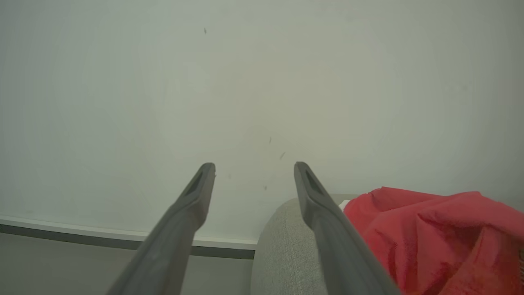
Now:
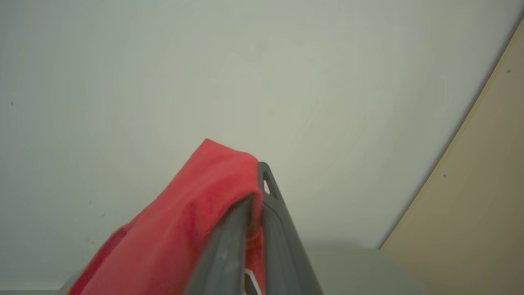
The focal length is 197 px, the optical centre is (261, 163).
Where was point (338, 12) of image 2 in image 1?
out of view
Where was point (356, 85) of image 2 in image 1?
out of view
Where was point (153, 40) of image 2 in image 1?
out of view
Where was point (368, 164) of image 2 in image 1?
out of view
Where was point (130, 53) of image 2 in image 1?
out of view
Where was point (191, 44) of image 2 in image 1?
out of view
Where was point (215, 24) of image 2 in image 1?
out of view
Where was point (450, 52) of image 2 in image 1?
out of view
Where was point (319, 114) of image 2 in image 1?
out of view
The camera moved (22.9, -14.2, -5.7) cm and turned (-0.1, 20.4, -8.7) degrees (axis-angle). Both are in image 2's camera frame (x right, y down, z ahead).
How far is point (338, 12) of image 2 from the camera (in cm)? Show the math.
Same point in image 1: out of view, so can't triangulate
Estimated depth ≈ 38.6 cm
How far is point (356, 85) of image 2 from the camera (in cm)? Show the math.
Same point in image 1: out of view, so can't triangulate
Estimated depth ≈ 46.5 cm
